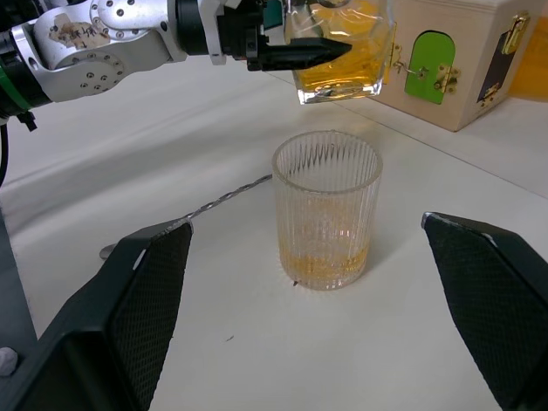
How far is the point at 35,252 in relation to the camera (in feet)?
0.953

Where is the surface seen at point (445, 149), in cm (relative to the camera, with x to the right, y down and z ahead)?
(18.4, -6.0, 36.5)

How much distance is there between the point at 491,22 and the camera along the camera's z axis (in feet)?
1.027

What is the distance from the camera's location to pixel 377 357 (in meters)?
0.211

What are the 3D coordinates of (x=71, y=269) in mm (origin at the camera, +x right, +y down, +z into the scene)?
(-163, 51, 276)

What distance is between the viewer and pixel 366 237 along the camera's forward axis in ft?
0.768

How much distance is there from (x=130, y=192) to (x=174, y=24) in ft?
0.540

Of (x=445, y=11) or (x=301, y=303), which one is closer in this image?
(x=301, y=303)

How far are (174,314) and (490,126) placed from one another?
43.2cm

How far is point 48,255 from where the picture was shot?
288 mm

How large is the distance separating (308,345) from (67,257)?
0.689 feet

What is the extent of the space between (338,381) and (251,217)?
15.4cm

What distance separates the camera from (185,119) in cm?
44.7

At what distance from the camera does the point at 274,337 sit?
225 millimetres

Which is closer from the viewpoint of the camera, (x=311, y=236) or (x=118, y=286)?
(x=118, y=286)

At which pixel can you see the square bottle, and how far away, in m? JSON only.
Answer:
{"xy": [366, 58], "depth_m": 0.301}

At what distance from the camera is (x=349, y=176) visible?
9.41 inches

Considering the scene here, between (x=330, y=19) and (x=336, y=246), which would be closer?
(x=336, y=246)
